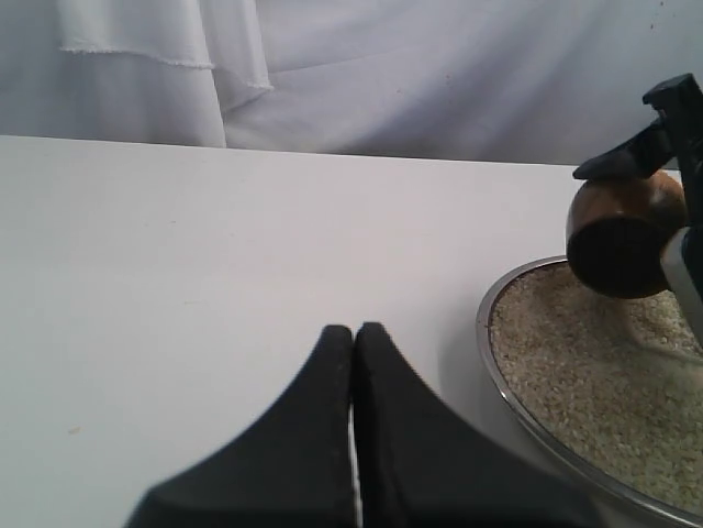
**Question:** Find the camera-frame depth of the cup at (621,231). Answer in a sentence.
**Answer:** The photo places the cup at (621,231) at a depth of 33.6 centimetres.

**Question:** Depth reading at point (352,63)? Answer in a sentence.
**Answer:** Point (352,63) lies at roughly 72.1 centimetres from the camera.

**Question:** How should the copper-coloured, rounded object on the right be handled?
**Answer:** It should be gripped gently and kept steady so that it neither slips nor spills anything it may contain.

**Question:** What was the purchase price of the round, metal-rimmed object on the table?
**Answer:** The price of that object cannot be determined from the photo.

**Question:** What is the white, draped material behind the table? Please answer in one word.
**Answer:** Fabric

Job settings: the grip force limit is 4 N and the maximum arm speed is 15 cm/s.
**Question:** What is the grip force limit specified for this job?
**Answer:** The specified grip force limit is 4 N.

